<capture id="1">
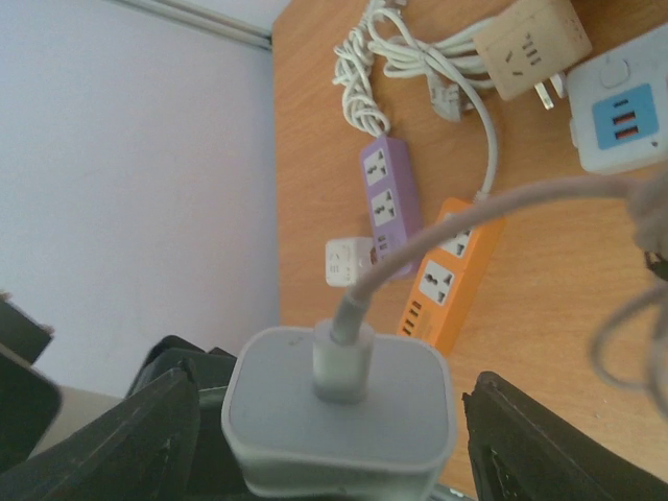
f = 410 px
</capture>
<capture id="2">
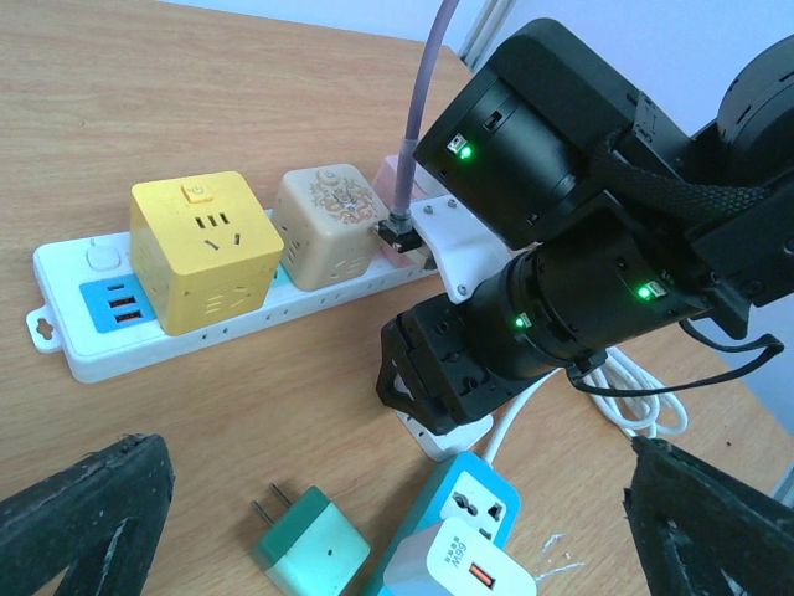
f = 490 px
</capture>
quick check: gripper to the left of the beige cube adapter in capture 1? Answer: yes
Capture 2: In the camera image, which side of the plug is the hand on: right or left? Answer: right
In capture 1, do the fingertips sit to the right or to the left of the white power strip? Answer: left
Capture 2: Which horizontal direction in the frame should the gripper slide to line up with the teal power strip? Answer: right
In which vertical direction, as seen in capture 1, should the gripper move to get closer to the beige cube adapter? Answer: up
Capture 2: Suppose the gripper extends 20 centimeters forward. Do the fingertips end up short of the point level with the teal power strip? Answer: no
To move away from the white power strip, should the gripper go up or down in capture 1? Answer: down
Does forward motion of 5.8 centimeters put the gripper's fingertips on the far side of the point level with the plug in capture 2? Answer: no
